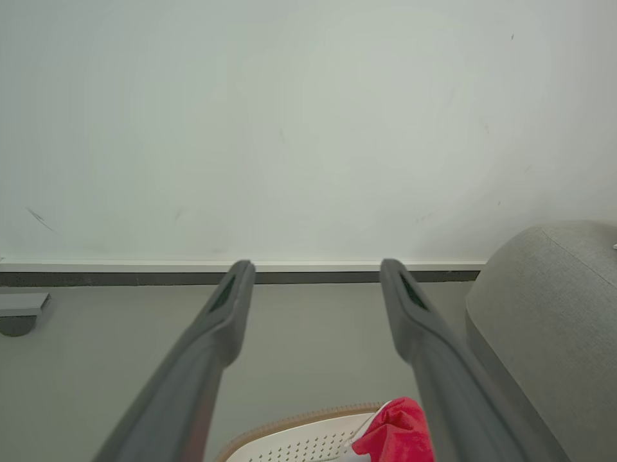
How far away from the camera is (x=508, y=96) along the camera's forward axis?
62.8 centimetres

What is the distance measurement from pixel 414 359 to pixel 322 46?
565 millimetres

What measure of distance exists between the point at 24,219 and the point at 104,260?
16.1 centimetres

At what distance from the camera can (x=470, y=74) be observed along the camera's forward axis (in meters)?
0.594

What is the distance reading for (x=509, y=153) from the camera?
2.300 feet

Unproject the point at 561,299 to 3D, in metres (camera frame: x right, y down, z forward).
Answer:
(0.380, 0.103, 0.453)

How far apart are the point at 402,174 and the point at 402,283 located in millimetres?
632

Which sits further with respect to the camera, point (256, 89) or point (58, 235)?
point (58, 235)

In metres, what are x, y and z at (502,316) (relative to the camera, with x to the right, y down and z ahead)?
(0.350, 0.155, 0.548)

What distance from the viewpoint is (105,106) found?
20.49 inches

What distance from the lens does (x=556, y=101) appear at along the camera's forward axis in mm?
651

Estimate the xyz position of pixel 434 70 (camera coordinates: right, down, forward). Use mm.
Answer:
(231, -295, 580)

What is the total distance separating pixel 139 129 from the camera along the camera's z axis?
1.802 ft

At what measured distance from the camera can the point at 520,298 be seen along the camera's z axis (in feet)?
1.701

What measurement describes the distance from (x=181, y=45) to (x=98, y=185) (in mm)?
298

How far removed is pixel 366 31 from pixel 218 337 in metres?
0.588

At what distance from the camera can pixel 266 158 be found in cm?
61.7

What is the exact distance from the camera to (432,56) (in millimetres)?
566

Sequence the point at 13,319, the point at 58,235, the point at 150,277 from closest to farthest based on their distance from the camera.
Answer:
the point at 13,319 → the point at 58,235 → the point at 150,277

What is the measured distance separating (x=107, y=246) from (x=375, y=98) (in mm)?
622

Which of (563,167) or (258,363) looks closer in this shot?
(258,363)

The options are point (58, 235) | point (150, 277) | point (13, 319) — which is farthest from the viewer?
point (150, 277)

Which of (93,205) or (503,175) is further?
(503,175)
